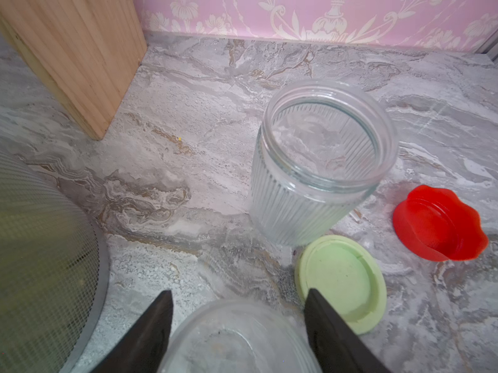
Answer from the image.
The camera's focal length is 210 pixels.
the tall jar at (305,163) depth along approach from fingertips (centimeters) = 4.4
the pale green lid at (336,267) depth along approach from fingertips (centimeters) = 8.8
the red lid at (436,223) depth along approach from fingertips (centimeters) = 12.7
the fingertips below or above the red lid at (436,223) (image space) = below
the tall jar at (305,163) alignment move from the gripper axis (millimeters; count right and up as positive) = (37, 45)
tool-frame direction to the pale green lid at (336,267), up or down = down
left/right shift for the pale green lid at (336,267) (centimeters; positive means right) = 9.7
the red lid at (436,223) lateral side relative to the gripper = right
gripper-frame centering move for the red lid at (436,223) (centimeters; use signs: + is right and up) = (21.9, -5.2)
